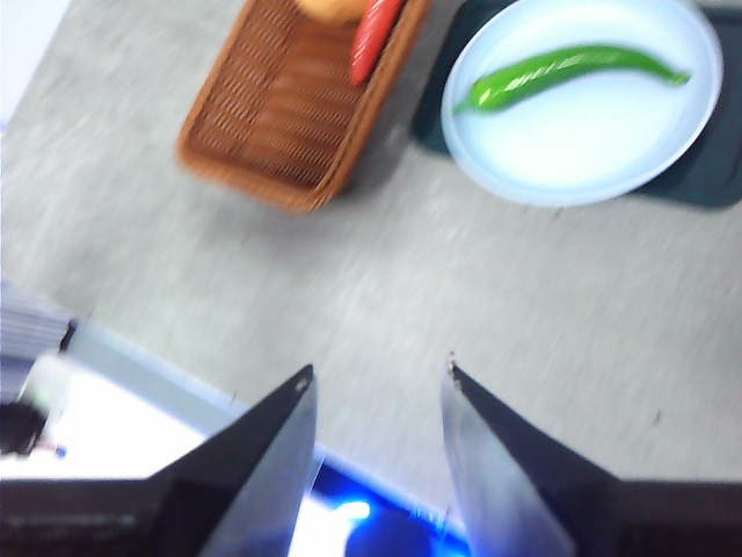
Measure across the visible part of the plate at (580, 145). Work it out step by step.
Actual size ~ 19.8 cm
Edge pixels: (442, 103), (715, 103)
Size in the image = 715 - 442 = 273 px
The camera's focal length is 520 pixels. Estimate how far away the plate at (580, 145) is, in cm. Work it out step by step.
Depth = focal length * actual size / size in the image = 520 * 19.8 / 273 = 37.7 cm
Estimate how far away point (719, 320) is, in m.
0.353
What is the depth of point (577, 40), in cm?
43.7
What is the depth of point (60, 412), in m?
0.562
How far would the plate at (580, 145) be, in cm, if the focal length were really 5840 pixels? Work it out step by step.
Depth = focal length * actual size / size in the image = 5840 * 19.8 / 273 = 423.6 cm
